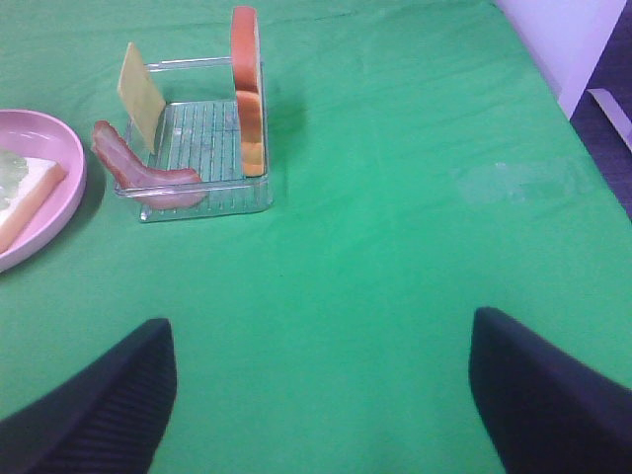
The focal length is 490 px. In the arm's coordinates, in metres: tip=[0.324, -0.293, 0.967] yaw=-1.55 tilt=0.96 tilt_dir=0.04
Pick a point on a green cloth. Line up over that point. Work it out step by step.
Green cloth: pixel (439, 192)
Going straight down, the gripper lands: below the picture
Gap right in the picture ≈ 0.117 m
Gap up in the picture ≈ 0.243 m
Picture right, in the arm's axes = (cos(yaw), sin(yaw)) = (cos(-1.55), sin(-1.55)) = (0.021, -1.000)
Picture up, in the arm's axes = (-sin(yaw), cos(yaw)) = (1.000, 0.021)
Move = gap right * picture right + gap up * picture up = 0.117 * (0.021, -1.000) + 0.243 * (1.000, 0.021) = (0.245, -0.112) m
Goal = tip + move = (0.324, -0.293) + (0.245, -0.112) = (0.569, -0.405) m
Length of the move = sqrt(0.245^2 + (-0.112)^2) = 0.269 m
Lined up before moving (within 0.02 m)? 0.269 >= 0.02, so no
